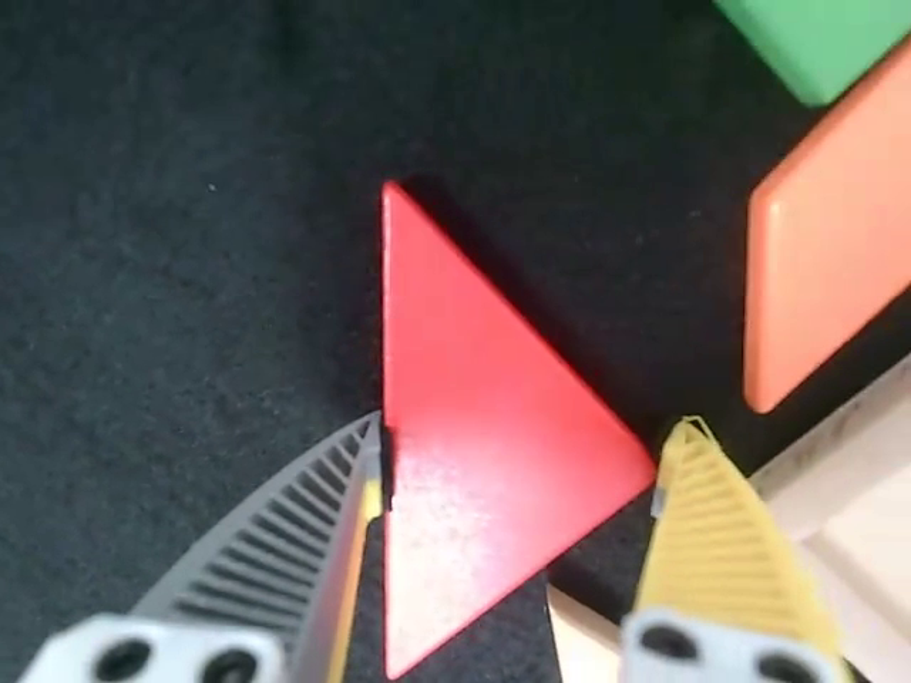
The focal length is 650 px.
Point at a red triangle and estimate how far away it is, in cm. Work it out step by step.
Location: (483, 471)
Endpoints: (390, 430), (625, 427)
Size in the image = √((625 - 390)² + (430 - 427)²) = 235 px
Real size ≈ 4.2 cm
Distance from the camera = focal length × real size / size in the image = 650 × 4.2 / 235 = 11.6 cm
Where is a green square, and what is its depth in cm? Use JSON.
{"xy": [826, 43], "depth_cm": 8.7}
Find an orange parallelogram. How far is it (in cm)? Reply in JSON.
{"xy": [831, 271], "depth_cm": 9.8}
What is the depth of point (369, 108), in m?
0.10
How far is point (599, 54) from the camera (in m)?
0.10
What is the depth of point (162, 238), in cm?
11.1
